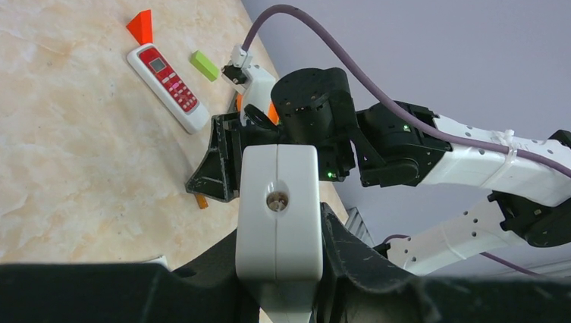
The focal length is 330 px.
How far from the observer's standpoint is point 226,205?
1.587 ft

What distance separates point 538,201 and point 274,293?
16.12 inches

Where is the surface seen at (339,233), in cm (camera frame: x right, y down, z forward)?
(1.7, 2.3, 10.4)

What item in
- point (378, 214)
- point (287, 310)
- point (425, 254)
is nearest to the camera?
point (287, 310)

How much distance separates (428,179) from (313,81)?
15.5 centimetres

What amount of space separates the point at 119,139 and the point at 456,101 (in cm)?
70.1

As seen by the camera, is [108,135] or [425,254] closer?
[108,135]

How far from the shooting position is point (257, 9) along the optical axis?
873 millimetres

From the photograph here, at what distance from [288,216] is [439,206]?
85.3 cm

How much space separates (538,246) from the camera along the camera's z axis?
16.07 inches

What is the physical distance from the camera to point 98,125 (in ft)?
1.187

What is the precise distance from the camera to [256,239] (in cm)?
7.9

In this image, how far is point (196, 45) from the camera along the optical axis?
581 millimetres

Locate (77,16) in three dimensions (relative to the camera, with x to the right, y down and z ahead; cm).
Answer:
(-24.9, -17.4, 39.6)

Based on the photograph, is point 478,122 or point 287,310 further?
point 478,122

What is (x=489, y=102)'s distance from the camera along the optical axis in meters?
0.721

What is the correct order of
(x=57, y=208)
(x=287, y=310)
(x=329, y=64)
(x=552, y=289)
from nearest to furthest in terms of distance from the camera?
(x=552, y=289)
(x=287, y=310)
(x=57, y=208)
(x=329, y=64)

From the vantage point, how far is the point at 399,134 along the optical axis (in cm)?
31.2

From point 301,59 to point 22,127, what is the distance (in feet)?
2.211

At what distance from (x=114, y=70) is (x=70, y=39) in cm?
5.4

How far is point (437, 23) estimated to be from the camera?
0.721 metres

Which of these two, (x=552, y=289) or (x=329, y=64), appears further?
(x=329, y=64)

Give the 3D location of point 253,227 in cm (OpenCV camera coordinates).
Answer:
(-0.8, 1.6, 8.0)
